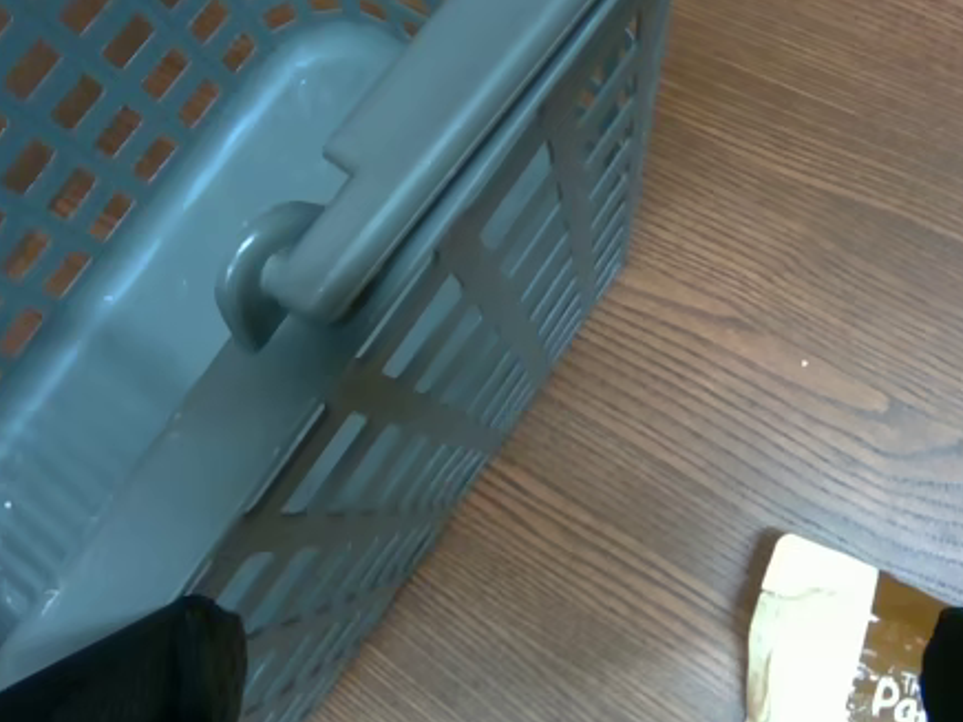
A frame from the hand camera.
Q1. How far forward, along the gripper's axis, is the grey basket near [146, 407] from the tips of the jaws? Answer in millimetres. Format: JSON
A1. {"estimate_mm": 259}

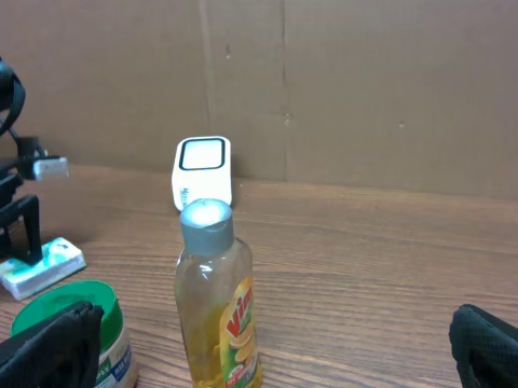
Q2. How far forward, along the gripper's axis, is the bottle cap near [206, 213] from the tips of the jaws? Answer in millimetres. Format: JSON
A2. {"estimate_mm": 110}

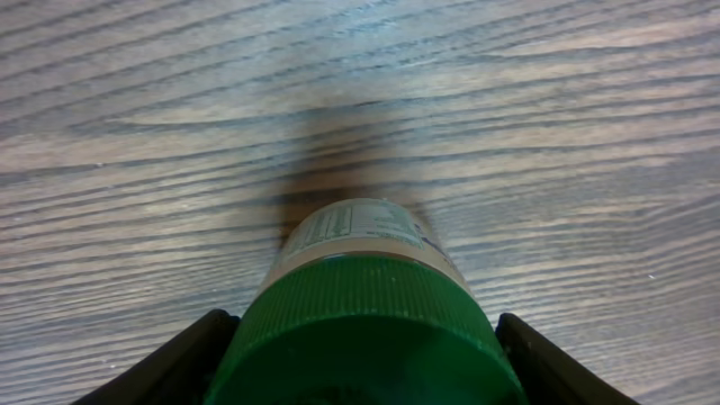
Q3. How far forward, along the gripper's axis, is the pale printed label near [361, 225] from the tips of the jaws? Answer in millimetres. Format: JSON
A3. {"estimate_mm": 18}

